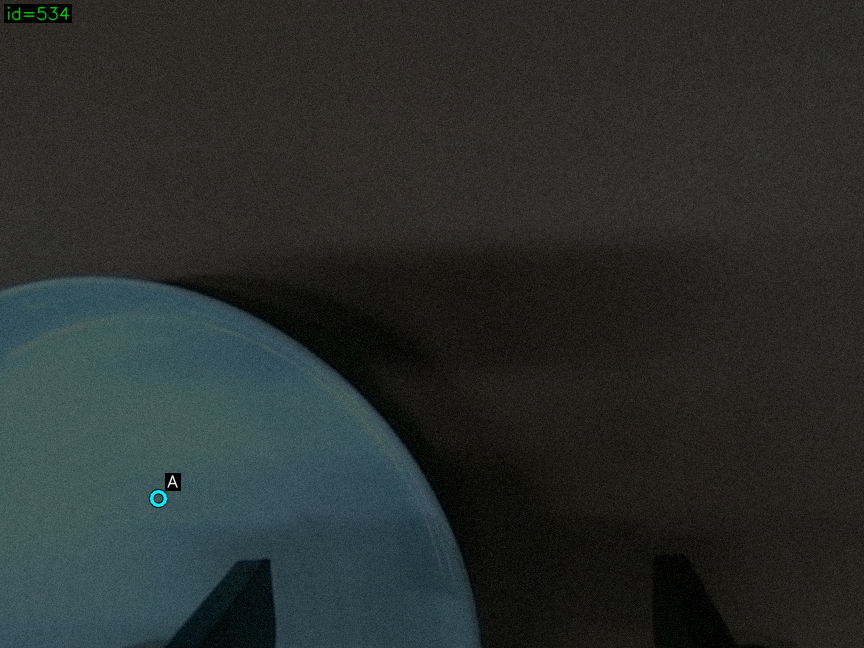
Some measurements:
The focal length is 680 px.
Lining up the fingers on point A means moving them 85 millimeters left and 10 millimeters up.
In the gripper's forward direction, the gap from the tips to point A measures 23 millimeters.
